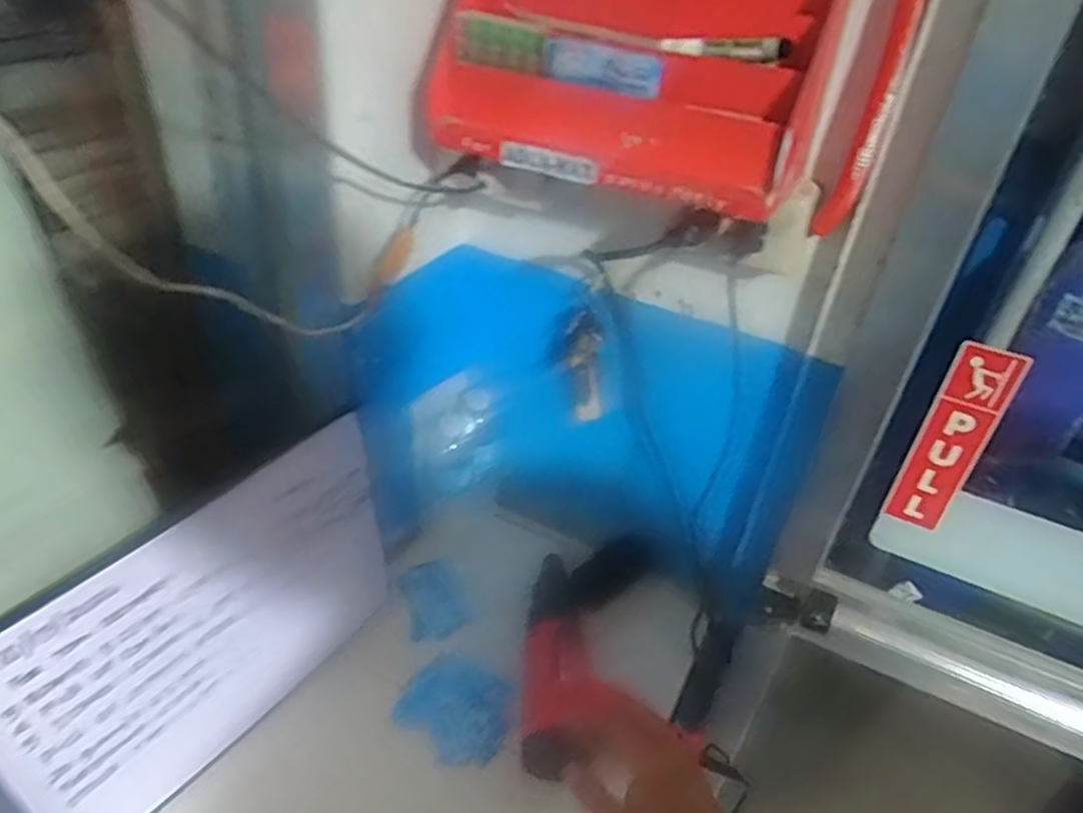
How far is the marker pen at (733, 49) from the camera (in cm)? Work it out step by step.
Opposite edges: (662, 50), (790, 47)
Actual size across the view ≈ 9.6 cm
Apparent size = sqrt((790 - 662)^2 + (50 - 47)^2) = 128 px
Focal length ≈ 720 px
Depth = focal length * actual size / apparent size = 720 * 9.6 / 128 = 54.0 cm
